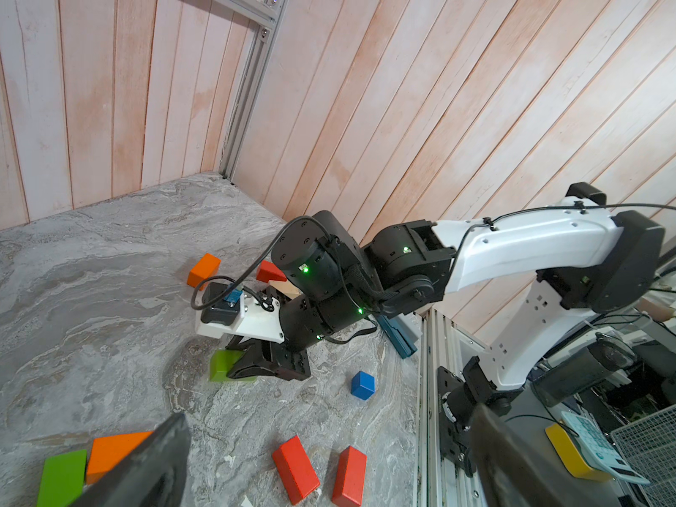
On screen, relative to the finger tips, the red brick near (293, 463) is lower.
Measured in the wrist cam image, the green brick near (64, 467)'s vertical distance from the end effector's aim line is 0.18 meters down.
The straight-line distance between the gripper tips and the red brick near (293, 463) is 0.32 meters.
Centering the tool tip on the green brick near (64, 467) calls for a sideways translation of 0.24 meters left.
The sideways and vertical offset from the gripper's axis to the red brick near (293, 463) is 0.04 meters left and 0.28 meters down.
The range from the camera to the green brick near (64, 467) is 0.25 meters.
